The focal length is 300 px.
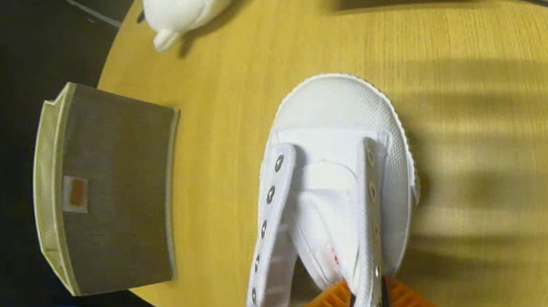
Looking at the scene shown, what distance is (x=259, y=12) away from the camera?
35.7 centimetres

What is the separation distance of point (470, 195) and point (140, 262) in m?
0.391

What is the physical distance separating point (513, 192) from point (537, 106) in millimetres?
86

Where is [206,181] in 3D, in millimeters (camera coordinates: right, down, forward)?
(-85, 38, 361)

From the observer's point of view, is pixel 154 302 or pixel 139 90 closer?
pixel 154 302

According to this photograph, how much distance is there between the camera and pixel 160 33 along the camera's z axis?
0.384 metres

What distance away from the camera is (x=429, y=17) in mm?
228

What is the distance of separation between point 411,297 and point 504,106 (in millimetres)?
192

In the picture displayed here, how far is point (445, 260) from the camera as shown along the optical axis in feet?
0.647

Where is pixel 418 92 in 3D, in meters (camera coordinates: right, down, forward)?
(0.120, -0.062, 0.227)

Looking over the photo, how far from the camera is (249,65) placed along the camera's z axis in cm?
34.6

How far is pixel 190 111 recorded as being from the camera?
39.7 centimetres

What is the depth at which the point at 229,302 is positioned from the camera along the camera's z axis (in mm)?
328

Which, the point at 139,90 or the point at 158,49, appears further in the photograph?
the point at 139,90

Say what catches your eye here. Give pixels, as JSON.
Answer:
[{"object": "storage box", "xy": [103, 197]}]

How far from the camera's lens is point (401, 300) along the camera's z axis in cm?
10.0

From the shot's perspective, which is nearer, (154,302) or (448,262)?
(448,262)

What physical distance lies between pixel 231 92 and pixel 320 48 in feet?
0.404
